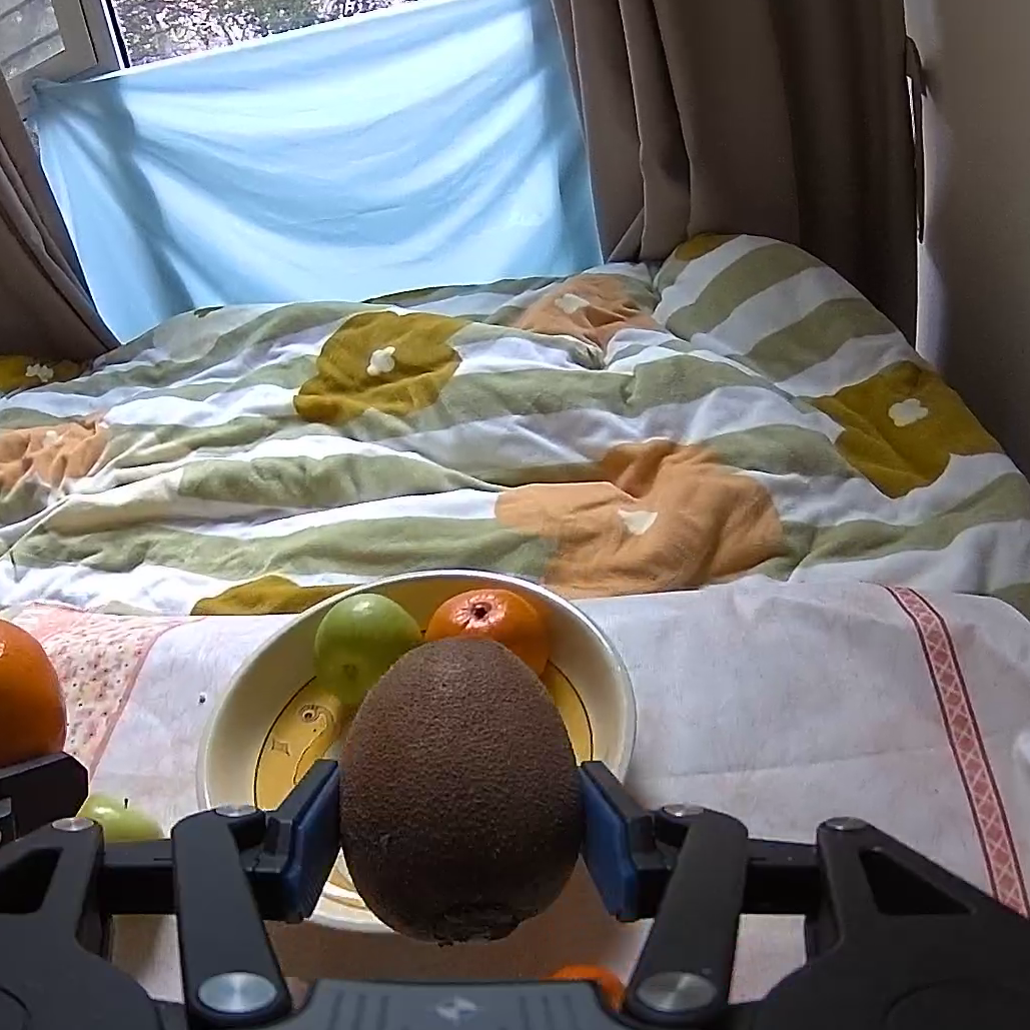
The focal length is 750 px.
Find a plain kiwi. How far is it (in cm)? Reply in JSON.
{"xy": [461, 786], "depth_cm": 11.5}
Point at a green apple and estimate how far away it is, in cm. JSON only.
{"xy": [367, 632], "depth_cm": 35.2}
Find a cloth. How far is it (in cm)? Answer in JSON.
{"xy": [734, 108], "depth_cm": 93.0}
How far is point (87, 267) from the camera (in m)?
1.502
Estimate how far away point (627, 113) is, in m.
1.002
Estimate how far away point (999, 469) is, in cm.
59.5
